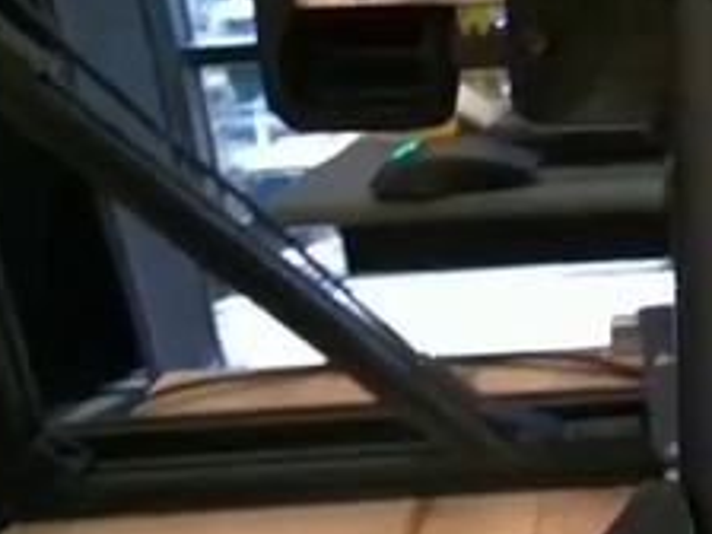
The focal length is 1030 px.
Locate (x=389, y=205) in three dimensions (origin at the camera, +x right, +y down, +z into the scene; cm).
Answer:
(2.8, -4.5, 78.6)

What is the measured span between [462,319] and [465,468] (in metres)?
0.248

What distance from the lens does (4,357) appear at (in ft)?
1.633

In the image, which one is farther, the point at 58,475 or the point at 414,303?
the point at 414,303

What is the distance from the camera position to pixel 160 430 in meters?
0.538

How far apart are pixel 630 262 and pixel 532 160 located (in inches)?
4.34

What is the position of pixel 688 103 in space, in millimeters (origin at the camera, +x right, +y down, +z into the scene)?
(39, -20, 119)

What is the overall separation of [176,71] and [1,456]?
307.4cm

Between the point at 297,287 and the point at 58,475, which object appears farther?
the point at 58,475

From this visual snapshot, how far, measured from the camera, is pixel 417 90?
0.226 metres

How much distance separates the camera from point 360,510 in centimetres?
46.9

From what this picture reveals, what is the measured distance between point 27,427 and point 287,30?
0.331 m

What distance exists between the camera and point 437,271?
0.799 m

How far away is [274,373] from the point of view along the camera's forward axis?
2.098 feet

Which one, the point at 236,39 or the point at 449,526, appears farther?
the point at 236,39

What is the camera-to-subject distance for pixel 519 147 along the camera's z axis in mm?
807

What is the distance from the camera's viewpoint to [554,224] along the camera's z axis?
0.749m

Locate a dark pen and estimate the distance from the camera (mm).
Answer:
(707, 160), 113 mm
